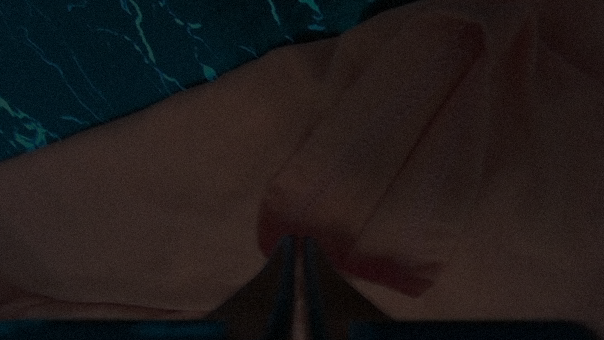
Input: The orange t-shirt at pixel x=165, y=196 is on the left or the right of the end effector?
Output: left
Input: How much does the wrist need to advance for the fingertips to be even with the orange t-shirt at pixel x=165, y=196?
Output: 64 millimeters
